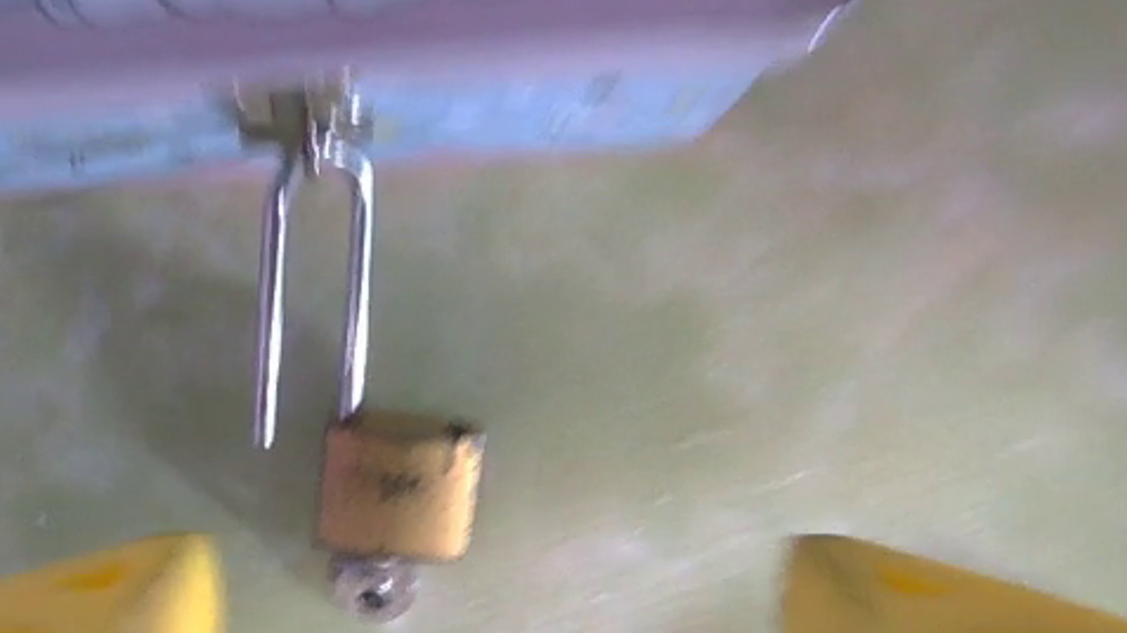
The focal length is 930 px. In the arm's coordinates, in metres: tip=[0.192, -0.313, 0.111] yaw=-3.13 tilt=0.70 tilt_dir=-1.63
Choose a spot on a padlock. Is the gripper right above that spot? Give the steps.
Padlock: at (402, 485)
Spot straight below the gripper: (473, 470)
Error right in the picture ≈ -0.014 m
Error up in the picture ≈ -0.003 m
Picture right, in the arm's axes = (cos(yaw), sin(yaw)) = (cos(-3.13), sin(-3.13)) = (-1.000, -0.012)
Picture up, in the arm's axes = (-sin(yaw), cos(yaw)) = (0.012, -1.000)
Move = error right × picture right + error up × picture up = -0.014 × (-1.000, -0.012) + (-0.003) × (0.012, -1.000) = (0.014, 0.003) m
Target = tip + move = (0.192, -0.313) + (0.014, 0.003) = (0.206, -0.310) m
Distance to move = √(0.014² + 0.003²) = 0.014 m
Lined up (within 0.02 m)? 0.014 < 0.02, so yes
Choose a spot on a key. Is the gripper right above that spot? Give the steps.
Key: at (367, 589)
Spot straight below the gripper: (473, 470)
Error right in the picture ≈ -0.021 m
Error up in the picture ≈ -0.025 m
Picture right, in the arm's axes = (cos(yaw), sin(yaw)) = (cos(-3.13), sin(-3.13)) = (-1.000, -0.012)
Picture up, in the arm's axes = (-sin(yaw), cos(yaw)) = (0.012, -1.000)
Move = error right × picture right + error up × picture up = -0.021 × (-1.000, -0.012) + (-0.025) × (0.012, -1.000) = (0.021, 0.025) m
Target = tip + move = (0.192, -0.313) + (0.021, 0.025) = (0.213, -0.288) m
Distance to move = √(0.021² + 0.025²) = 0.033 m
Lined up (within 0.02 m)? 0.033 ≥ 0.02, so no
